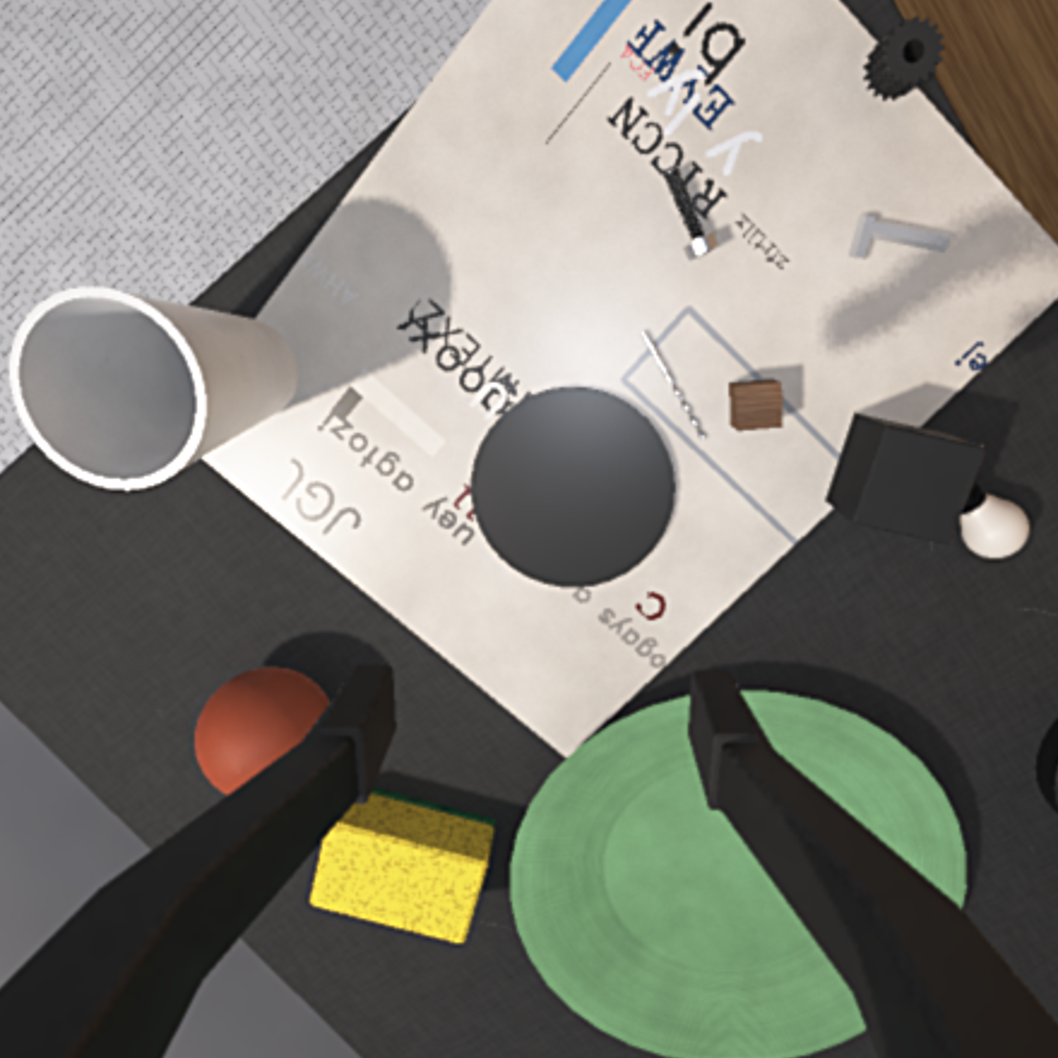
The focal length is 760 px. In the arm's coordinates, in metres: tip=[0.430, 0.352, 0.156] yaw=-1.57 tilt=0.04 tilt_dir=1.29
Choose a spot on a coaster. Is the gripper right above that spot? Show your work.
Coaster: at (573, 486)
Spot straight below the gripper: (573, 489)
Gap right in the image ≈ 0.000 m
Gap up in the image ≈ 0.001 m
Image right, in the arm's axes = (cos(yaw), sin(yaw)) = (cos(-1.57), sin(-1.57)) = (0.001, -1.000)
Image up, in the arm's axes = (-sin(yaw), cos(yaw)) = (1.000, 0.001)
Move = gap right * image right + gap up * image up = 0.000 * (0.001, -1.000) + 0.001 * (1.000, 0.001) = (0.001, 0.000) m
New position = tip + move = (0.430, 0.352) + (0.001, 0.000) = (0.431, 0.352) m
Distance to move = sqrt(0.001^2 + 0.000^2) = 0.001 m
Lined up (within 0.02 m)? 0.001 < 0.02, so yes
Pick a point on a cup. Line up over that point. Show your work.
Cup: at (140, 383)
Spot straight below the gripper: (573, 489)
Gap right in the image ≈ -0.183 m
Gap up in the image ≈ 0.051 m
Image right, in the arm's axes = (cos(yaw), sin(yaw)) = (cos(-1.57), sin(-1.57)) = (0.001, -1.000)
Image up, in the arm's axes = (-sin(yaw), cos(yaw)) = (1.000, 0.001)
Move = gap right * image right + gap up * image up = -0.183 * (0.001, -1.000) + 0.051 * (1.000, 0.001) = (0.051, 0.183) m
New position = tip + move = (0.430, 0.352) + (0.051, 0.183) = (0.481, 0.535) m
Distance to move = sqrt(0.051^2 + 0.183^2) = 0.190 m
Lined up to begin with (within 0.02 m)? 0.190 >= 0.02, so no
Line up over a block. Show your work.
Block: at (756, 405)
Spot straight below the gripper: (573, 489)
Gap right in the image ≈ 0.082 m
Gap up in the image ≈ 0.044 m
Image right, in the arm's axes = (cos(yaw), sin(yaw)) = (cos(-1.57), sin(-1.57)) = (0.001, -1.000)
Image up, in the arm's axes = (-sin(yaw), cos(yaw)) = (1.000, 0.001)
Move = gap right * image right + gap up * image up = 0.082 * (0.001, -1.000) + 0.044 * (1.000, 0.001) = (0.044, -0.082) m
New position = tip + move = (0.430, 0.352) + (0.044, -0.082) = (0.474, 0.270) m
Distance to move = sqrt(0.044^2 + (-0.082)^2) = 0.093 m
Lined up to begin with (within 0.02 m)? 0.093 >= 0.02, so no
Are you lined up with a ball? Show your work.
Ball: at (256, 722)
Spot straight below the gripper: (573, 489)
Gap right in the image ≈ -0.145 m
Gap up in the image ≈ -0.104 m
Image right, in the arm's axes = (cos(yaw), sin(yaw)) = (cos(-1.57), sin(-1.57)) = (0.001, -1.000)
Image up, in the arm's axes = (-sin(yaw), cos(yaw)) = (1.000, 0.001)
Move = gap right * image right + gap up * image up = -0.145 * (0.001, -1.000) + (-0.104) * (1.000, 0.001) = (-0.104, 0.145) m
New position = tip + move = (0.430, 0.352) + (-0.104, 0.145) = (0.326, 0.497) m
Distance to move = sqrt((-0.104)^2 + 0.145^2) = 0.178 m
Lined up (within 0.02 m)? 0.178 >= 0.02, so no
